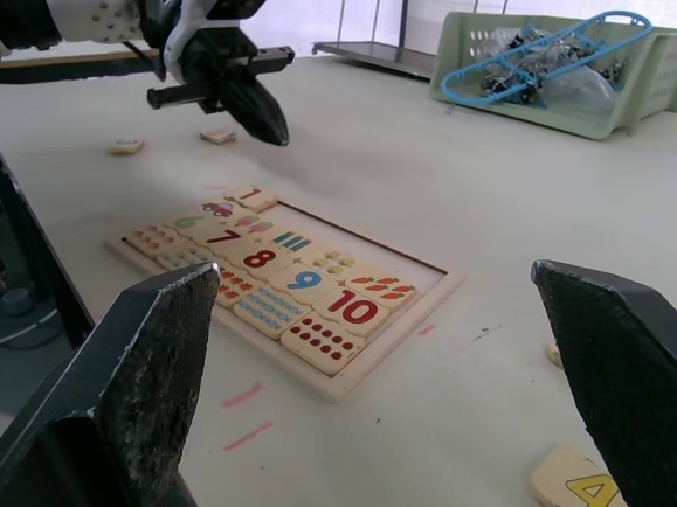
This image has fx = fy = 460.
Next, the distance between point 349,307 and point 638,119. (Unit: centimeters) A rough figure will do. Best guess: 48 cm.
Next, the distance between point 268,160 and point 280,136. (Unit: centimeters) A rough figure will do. Best guess: 9 cm.
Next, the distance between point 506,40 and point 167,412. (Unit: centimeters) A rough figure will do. Best guess: 75 cm.
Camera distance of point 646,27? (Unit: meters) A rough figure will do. Close to 0.66 m.
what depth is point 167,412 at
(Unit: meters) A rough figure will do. Roughly 0.07 m from the viewpoint.
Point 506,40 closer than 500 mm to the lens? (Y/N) N
